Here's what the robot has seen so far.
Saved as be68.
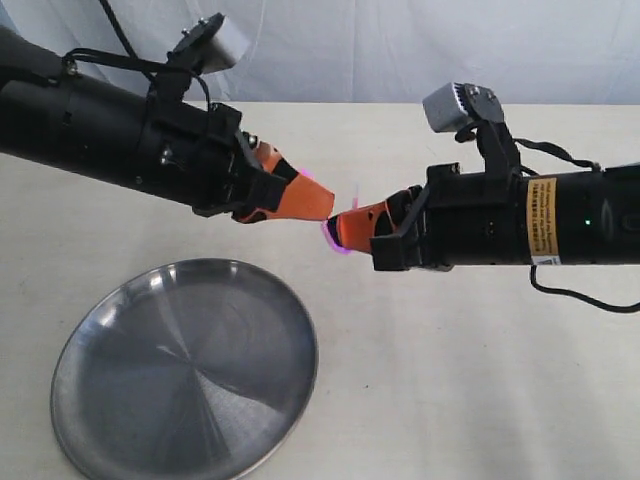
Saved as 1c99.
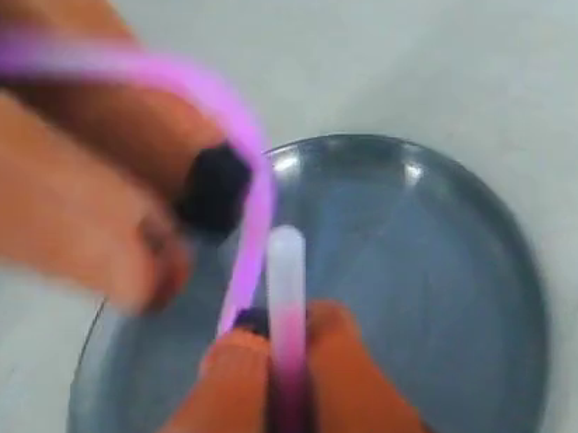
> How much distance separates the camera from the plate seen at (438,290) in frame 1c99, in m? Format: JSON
{"answer_m": 0.336}
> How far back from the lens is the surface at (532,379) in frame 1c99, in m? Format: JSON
{"answer_m": 0.292}
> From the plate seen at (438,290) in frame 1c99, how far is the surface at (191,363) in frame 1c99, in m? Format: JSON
{"answer_m": 0.143}
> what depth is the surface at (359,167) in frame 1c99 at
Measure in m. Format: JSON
{"answer_m": 0.395}
